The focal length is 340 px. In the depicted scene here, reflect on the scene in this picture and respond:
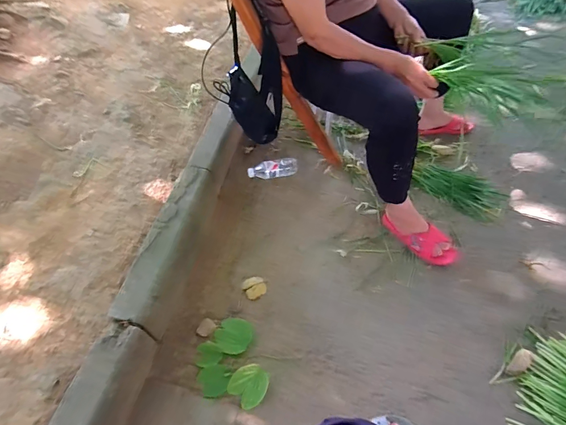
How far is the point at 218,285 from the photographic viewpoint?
0.957m

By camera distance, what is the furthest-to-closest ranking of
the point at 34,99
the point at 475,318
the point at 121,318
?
the point at 34,99 > the point at 475,318 > the point at 121,318

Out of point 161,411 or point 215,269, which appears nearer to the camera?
point 161,411

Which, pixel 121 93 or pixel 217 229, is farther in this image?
pixel 121 93

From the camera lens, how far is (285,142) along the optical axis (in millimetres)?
1345

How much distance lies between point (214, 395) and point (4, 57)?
1.734m

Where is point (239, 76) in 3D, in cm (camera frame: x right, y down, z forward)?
(-13.2, -40.7, 101.6)

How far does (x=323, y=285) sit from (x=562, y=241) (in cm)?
77.2

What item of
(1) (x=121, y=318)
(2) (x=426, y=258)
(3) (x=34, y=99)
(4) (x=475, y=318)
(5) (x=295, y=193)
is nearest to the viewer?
(1) (x=121, y=318)

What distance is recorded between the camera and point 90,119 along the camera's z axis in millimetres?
1245

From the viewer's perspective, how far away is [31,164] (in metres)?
1.074

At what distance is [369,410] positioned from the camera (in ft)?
2.569

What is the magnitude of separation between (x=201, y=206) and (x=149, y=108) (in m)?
0.543

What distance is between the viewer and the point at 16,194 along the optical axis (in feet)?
3.274

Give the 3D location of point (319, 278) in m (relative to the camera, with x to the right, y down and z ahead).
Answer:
(0.106, 0.190, 0.969)

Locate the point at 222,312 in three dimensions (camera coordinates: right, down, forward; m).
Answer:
(-0.166, 0.272, 0.916)

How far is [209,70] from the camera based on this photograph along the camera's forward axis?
4.882ft

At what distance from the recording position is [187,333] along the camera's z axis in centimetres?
88.7

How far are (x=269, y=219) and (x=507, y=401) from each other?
2.534 feet

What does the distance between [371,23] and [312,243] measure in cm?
68.6

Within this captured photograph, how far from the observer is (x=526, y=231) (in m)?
1.065

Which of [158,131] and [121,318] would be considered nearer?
[121,318]

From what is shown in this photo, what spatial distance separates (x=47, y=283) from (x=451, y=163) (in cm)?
130.6
